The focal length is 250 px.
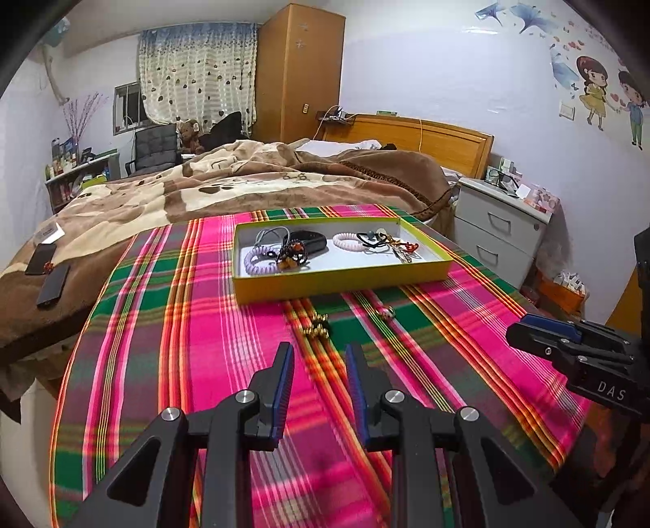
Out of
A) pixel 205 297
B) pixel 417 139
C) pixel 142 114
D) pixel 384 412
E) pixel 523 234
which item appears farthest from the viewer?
pixel 142 114

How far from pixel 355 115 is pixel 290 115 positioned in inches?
21.22

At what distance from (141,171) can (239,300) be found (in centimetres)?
230.7

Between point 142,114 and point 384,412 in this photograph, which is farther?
point 142,114

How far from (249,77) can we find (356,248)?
8.848 ft

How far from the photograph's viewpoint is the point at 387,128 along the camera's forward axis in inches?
57.03

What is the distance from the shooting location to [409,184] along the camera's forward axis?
0.909 metres

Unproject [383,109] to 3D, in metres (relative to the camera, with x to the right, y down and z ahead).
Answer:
(0.455, -1.301, 1.490)

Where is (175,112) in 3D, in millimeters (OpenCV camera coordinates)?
(-1460, -1702, 1720)

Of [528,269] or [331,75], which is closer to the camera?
[528,269]

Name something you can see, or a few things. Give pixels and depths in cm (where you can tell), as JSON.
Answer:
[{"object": "gold ring", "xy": [386, 312]}, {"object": "yellow tray", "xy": [341, 282], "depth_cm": 27.4}, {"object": "black band", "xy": [311, 242]}, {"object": "brown blanket", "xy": [244, 183]}]

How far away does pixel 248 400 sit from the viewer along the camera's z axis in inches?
2.91

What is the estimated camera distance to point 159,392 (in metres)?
0.156

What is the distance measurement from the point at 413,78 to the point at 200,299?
1.849m

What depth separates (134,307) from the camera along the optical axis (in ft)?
0.748

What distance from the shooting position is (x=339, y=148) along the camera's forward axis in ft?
4.973

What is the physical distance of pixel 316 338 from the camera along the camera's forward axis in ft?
0.737

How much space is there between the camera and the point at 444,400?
0.564ft
